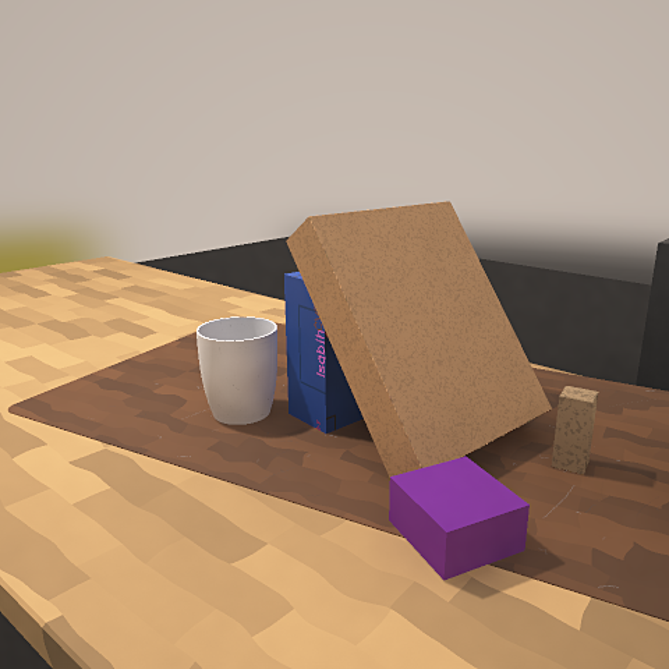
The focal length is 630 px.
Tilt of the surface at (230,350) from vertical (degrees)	0°
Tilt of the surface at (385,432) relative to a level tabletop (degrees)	90°
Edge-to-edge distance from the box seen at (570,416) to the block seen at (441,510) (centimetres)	8.6 cm
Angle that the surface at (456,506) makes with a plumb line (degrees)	90°
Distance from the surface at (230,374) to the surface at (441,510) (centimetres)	23.1 cm
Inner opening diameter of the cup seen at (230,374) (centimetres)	6.6 cm
